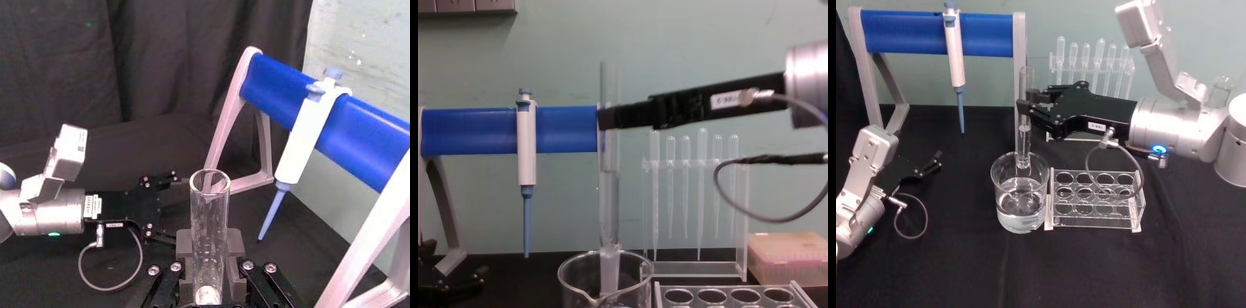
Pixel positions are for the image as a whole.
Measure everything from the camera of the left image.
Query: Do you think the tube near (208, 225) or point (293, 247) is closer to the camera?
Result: That would be the tube near (208, 225).
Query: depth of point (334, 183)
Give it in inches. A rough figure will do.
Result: Close to 37 inches.
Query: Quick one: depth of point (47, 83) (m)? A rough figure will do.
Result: 0.68 meters or so.
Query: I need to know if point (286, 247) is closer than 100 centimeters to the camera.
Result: Yes
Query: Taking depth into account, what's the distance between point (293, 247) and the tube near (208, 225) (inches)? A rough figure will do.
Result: Around 17 inches.
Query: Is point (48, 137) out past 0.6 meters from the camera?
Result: Yes
